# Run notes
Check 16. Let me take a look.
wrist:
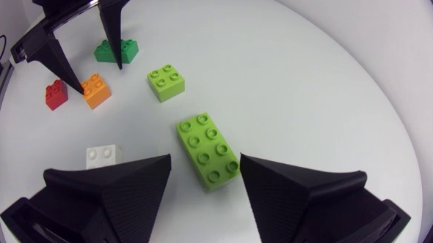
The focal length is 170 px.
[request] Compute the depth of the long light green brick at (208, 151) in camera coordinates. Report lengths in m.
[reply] Somewhere near 0.135 metres.
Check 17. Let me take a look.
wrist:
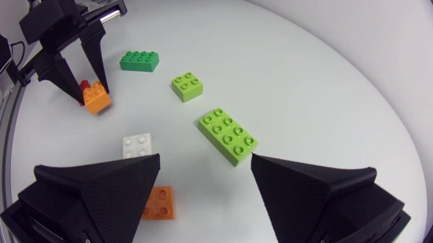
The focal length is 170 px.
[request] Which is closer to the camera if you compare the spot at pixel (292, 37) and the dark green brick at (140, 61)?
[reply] Pretty sure it's the dark green brick at (140, 61).
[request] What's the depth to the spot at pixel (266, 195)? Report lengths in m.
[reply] About 0.093 metres.
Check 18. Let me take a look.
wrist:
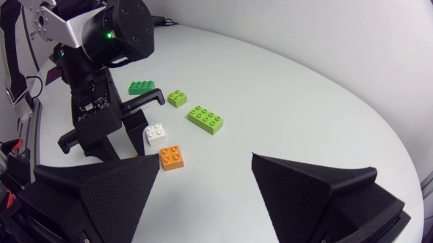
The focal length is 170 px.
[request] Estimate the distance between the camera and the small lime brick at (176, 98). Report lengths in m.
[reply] About 0.345 metres.
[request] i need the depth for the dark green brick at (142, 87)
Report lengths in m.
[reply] I'd estimate 0.376 metres.
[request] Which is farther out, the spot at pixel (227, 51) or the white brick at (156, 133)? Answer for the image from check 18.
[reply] That's the spot at pixel (227, 51).
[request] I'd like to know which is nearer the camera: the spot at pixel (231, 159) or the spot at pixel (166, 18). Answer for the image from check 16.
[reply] The spot at pixel (231, 159) is nearer the lens.
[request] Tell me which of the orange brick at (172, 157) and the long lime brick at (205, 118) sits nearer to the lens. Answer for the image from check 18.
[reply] The orange brick, by the look of it.
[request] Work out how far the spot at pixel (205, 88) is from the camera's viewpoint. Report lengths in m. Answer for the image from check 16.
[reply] The depth is 0.192 metres.
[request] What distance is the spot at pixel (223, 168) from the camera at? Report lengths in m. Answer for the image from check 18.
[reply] Around 0.259 metres.
